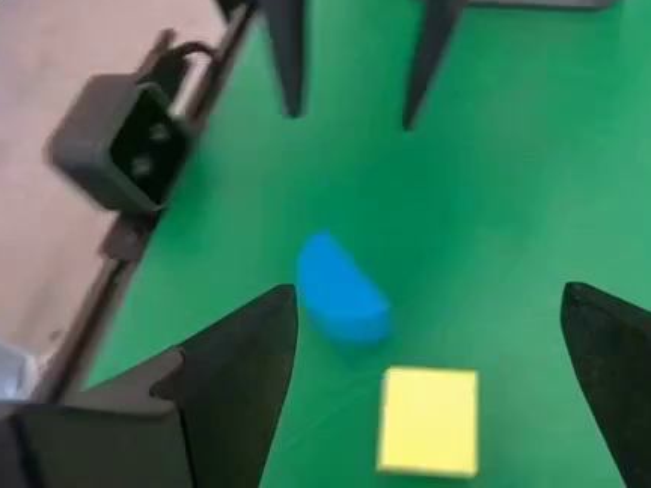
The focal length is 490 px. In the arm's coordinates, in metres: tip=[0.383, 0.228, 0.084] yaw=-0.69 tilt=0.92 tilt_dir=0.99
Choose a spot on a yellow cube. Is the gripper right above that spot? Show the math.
Yellow cube: pixel (427, 420)
Where the gripper would land: (439, 375)
Gap right in the picture ≈ -0.004 m
Gap up in the picture ≈ -0.014 m
Picture right, in the arm's axes = (cos(yaw), sin(yaw)) = (cos(-0.69), sin(-0.69)) = (0.771, -0.637)
Picture up, in the arm's axes = (-sin(yaw), cos(yaw)) = (0.637, 0.771)
Move = gap right * picture right + gap up * picture up = -0.004 * (0.771, -0.637) + (-0.014) * (0.637, 0.771) = (-0.012, -0.008) m
Goal = tip + move = (0.383, 0.228) + (-0.012, -0.008) = (0.371, 0.220) m
Distance to move = sqrt((-0.012)^2 + (-0.008)^2) = 0.014 m
Lined up (within 0.02 m)? 0.014 < 0.02, so yes
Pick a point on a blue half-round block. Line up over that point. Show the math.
Blue half-round block: pixel (341, 288)
Where the gripper would land: (439, 375)
Gap right in the picture ≈ -0.031 m
Gap up in the picture ≈ 0.026 m
Picture right, in the arm's axes = (cos(yaw), sin(yaw)) = (cos(-0.69), sin(-0.69)) = (0.771, -0.637)
Picture up, in the arm's axes = (-sin(yaw), cos(yaw)) = (0.637, 0.771)
Move = gap right * picture right + gap up * picture up = -0.031 * (0.771, -0.637) + 0.026 * (0.637, 0.771) = (-0.007, 0.040) m
Goal = tip + move = (0.383, 0.228) + (-0.007, 0.040) = (0.376, 0.268) m
Distance to move = sqrt((-0.007)^2 + 0.040^2) = 0.041 m
Lined up already (within 0.02 m)? 0.041 >= 0.02, so no
